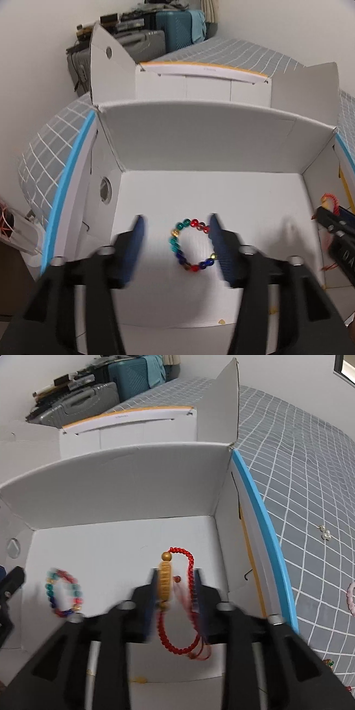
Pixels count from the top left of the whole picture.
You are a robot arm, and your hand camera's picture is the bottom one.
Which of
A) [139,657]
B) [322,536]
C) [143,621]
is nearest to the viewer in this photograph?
[143,621]

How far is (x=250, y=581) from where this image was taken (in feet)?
0.42

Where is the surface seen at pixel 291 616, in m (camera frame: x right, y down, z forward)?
(0.067, 0.050, 0.073)

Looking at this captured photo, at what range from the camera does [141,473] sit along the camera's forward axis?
168 mm

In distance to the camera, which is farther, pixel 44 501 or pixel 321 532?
pixel 321 532

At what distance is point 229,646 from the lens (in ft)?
0.17

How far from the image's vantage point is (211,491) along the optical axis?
20.0 cm

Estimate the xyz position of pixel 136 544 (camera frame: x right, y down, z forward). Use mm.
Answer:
(-55, 16, 222)

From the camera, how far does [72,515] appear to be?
214 mm

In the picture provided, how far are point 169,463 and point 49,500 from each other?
170mm

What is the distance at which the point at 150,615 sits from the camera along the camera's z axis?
75 millimetres

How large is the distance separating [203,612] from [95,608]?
0.16m

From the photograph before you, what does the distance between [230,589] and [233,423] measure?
0.598ft

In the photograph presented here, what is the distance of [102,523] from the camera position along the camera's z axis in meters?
0.24

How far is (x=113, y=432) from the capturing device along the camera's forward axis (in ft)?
1.03

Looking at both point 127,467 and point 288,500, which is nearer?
point 127,467

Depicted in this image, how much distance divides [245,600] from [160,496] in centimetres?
15.0
